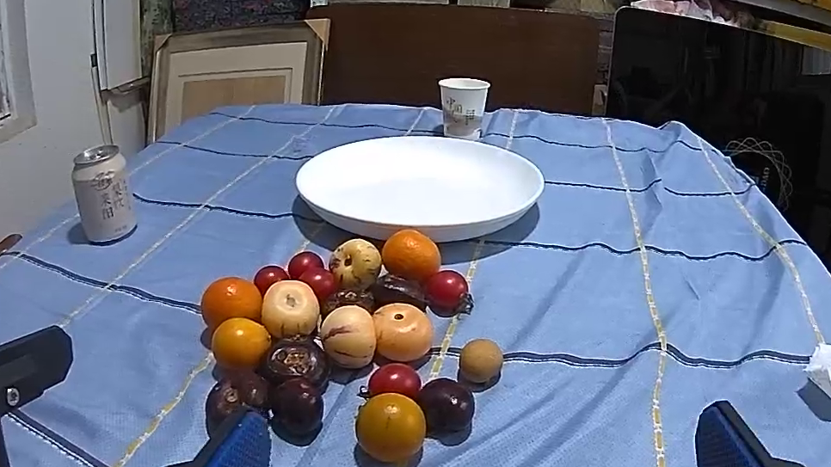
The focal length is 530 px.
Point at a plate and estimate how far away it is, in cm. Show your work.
Position in the image: (375, 187)
Endpoints: (296, 182), (540, 193)
Apparent span = √((540 − 296)² + (193 − 182)²) = 244 px
True span ≈ 25.0 cm
Depth = focal length × true span ÷ apparent span = 530 × 25.0 ÷ 244 = 54.3 cm
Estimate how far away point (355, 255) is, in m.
0.40
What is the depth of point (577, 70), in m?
1.50
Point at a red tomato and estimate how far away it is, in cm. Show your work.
Position in the image: (394, 377)
Endpoints: (368, 379), (420, 381)
Apparent span = √((420 − 368)² + (381 − 379)²) = 52 px
True span ≈ 3.1 cm
Depth = focal length × true span ÷ apparent span = 530 × 3.1 ÷ 52 = 31.6 cm
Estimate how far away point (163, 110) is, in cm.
151.5
